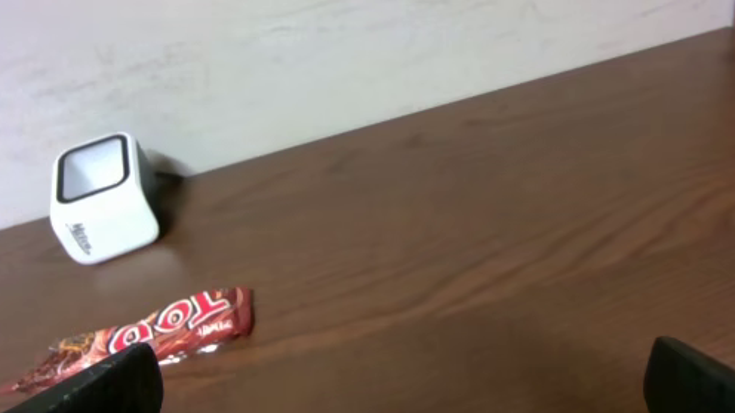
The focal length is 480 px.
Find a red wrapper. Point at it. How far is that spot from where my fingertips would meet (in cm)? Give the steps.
Where the fingertips would meet: pixel (396, 387), depth ≈ 9.5 cm
Red wrapper: pixel (205, 319), depth ≈ 33.9 cm
Ahead = object depth - fingertip depth = 33.9 - 9.5 = 24.4 cm
Right of the fingertips ≈ -13.5 cm
Down from the fingertips ≈ 4.1 cm
Total distance = sqrt(ahead^2 + right^2 + down^2) = sqrt(24.4^2 + (-13.5)^2 + 4.1^2) = 28.2 cm
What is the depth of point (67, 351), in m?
0.346
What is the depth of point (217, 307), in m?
0.345
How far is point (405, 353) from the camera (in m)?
0.299
